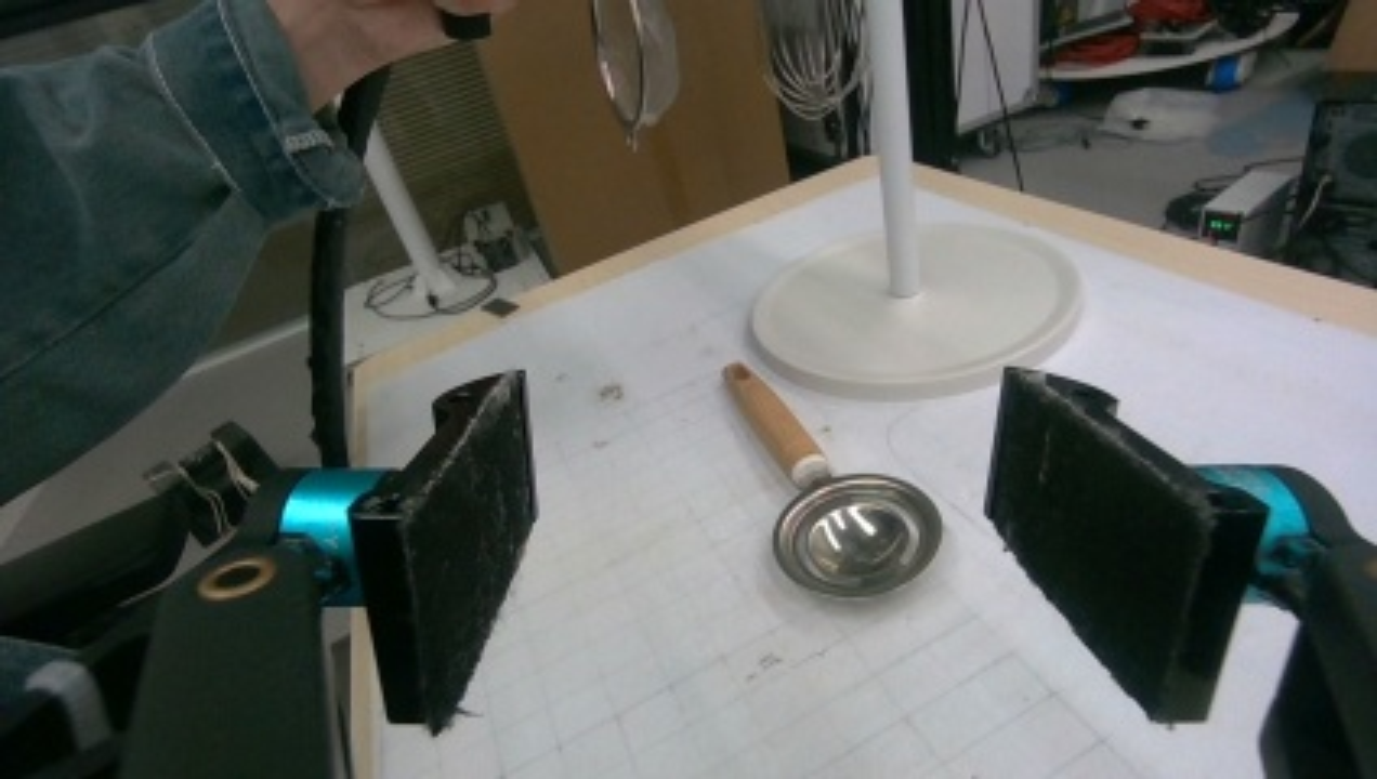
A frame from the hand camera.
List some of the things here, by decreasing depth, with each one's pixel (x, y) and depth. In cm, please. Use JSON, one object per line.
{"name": "brown cardboard panel", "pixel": [719, 147], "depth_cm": 203.4}
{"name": "white round stand", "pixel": [988, 300], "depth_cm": 43.6}
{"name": "metal ladle with wooden handle", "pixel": [868, 533], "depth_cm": 30.9}

